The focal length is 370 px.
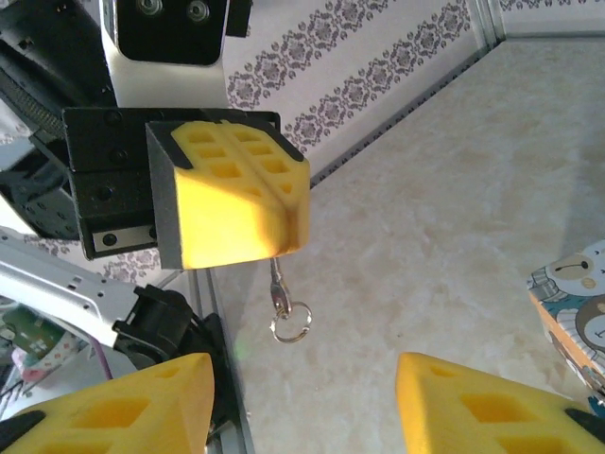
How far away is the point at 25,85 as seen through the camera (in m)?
0.190

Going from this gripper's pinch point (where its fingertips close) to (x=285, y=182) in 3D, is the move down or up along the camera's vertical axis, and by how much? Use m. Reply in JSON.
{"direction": "up", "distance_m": 0.052}

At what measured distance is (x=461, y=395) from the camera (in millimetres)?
69

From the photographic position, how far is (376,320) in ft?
1.393

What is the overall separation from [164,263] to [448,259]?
361 millimetres

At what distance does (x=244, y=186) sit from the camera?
11.7cm

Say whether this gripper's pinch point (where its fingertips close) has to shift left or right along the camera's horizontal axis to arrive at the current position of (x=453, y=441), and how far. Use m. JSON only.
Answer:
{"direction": "right", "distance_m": 0.025}

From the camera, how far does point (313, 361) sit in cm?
43.2

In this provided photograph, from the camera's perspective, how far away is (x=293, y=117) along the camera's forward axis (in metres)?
0.724

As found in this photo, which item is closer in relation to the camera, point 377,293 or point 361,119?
point 377,293

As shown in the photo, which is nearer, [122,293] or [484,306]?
[484,306]

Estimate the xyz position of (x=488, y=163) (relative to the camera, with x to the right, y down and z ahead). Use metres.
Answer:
(0.252, -0.092, 0.502)

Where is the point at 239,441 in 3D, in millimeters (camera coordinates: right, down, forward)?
(-70, 234, 410)

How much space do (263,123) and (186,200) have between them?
6.2 cm

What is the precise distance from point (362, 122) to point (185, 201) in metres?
0.709

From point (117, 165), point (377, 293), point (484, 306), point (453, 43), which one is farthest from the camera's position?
point (453, 43)

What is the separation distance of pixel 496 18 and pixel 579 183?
1.639ft

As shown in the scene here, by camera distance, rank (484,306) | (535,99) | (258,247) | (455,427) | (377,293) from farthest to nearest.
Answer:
(535,99) > (377,293) > (484,306) > (258,247) > (455,427)

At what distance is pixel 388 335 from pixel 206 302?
35.1cm

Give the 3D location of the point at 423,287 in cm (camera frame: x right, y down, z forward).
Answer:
(13.6, 6.4, 42.1)

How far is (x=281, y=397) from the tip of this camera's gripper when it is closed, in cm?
36.2

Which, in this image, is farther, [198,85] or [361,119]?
[361,119]

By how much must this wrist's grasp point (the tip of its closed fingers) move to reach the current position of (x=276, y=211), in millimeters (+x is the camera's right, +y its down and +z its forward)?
(-8, -41, 18)

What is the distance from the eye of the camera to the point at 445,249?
441 millimetres

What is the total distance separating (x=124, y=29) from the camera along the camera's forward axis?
0.140m

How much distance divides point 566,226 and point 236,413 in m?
0.416

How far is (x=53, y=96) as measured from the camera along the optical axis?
19.3cm
